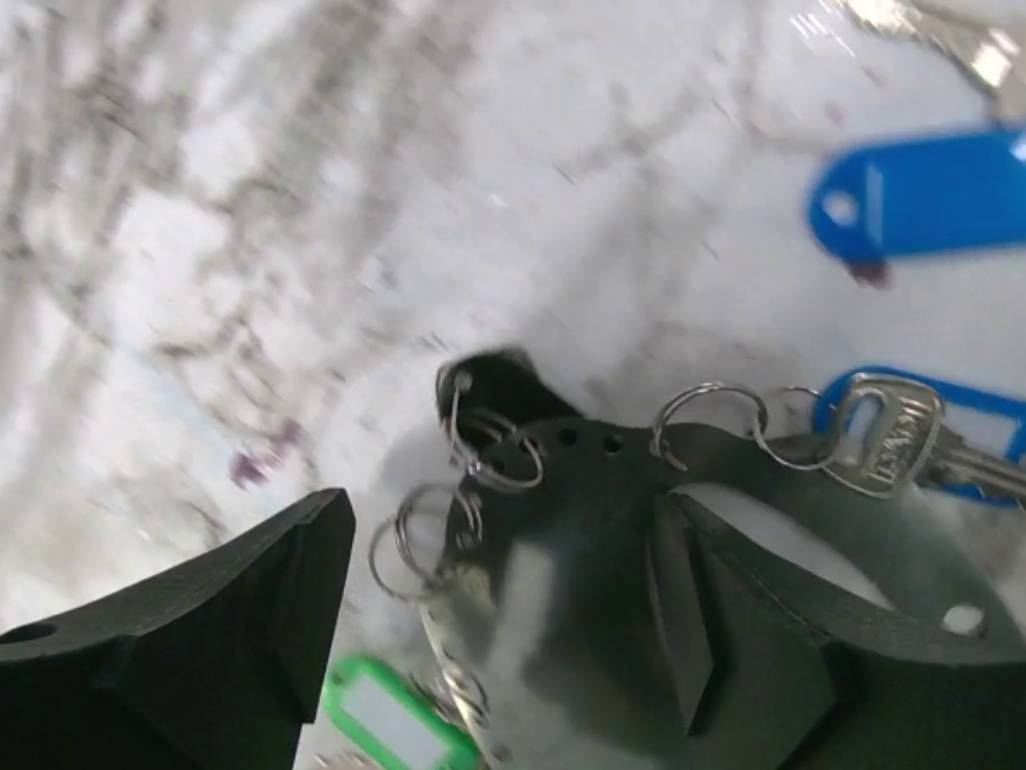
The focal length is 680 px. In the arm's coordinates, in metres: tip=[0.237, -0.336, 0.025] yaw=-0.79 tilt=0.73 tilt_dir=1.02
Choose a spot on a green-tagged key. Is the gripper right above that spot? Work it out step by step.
Green-tagged key: at (403, 725)
Where the gripper would land: (500, 508)
Offset right in the image ≈ -0.031 m
Offset up in the image ≈ -0.067 m
Image right, in the arm's axes = (cos(yaw), sin(yaw)) = (cos(-0.79), sin(-0.79)) = (0.704, -0.710)
Image up, in the arm's axes = (-sin(yaw), cos(yaw)) = (0.710, 0.704)
Move = offset right × image right + offset up × image up = -0.031 × (0.704, -0.710) + (-0.067) × (0.710, 0.704) = (-0.069, -0.025) m
Goal = tip + move = (0.237, -0.336) + (-0.069, -0.025) = (0.168, -0.361) m
Length of the move = √((-0.069)² + (-0.025)²) = 0.073 m
Lined up (within 0.02 m)? 0.073 ≥ 0.02, so no
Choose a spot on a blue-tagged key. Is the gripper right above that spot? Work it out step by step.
Blue-tagged key: at (918, 439)
Where the gripper would land: (500, 508)
Offset right in the image ≈ 0.087 m
Offset up in the image ≈ 0.017 m
Image right, in the arm's axes = (cos(yaw), sin(yaw)) = (cos(-0.79), sin(-0.79)) = (0.704, -0.710)
Image up, in the arm's axes = (-sin(yaw), cos(yaw)) = (0.710, 0.704)
Move = offset right × image right + offset up × image up = 0.087 × (0.704, -0.710) + 0.017 × (0.710, 0.704) = (0.073, -0.050) m
Goal = tip + move = (0.237, -0.336) + (0.073, -0.050) = (0.310, -0.386) m
Length of the move = √(0.073² + (-0.050)²) = 0.088 m
Lined up (within 0.02 m)? 0.088 ≥ 0.02, so no
